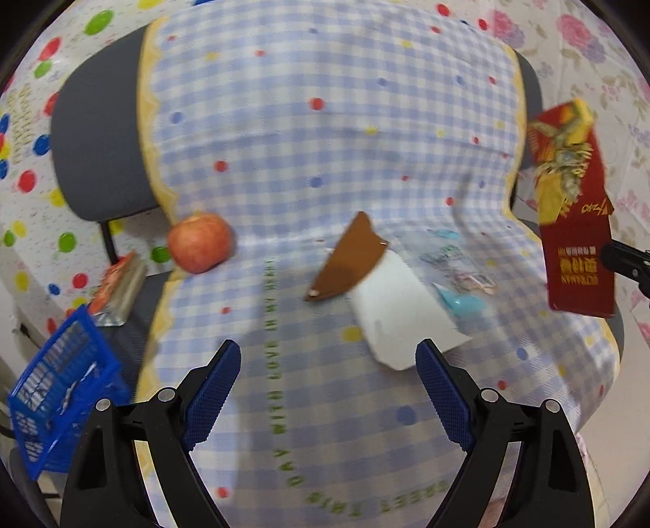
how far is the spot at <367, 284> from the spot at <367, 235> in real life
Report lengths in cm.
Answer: 6.8cm
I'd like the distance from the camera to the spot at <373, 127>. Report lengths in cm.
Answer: 26.1cm
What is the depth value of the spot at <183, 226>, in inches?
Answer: 9.9in
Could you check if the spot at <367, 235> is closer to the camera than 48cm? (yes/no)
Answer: yes
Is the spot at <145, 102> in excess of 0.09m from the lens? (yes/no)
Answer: yes
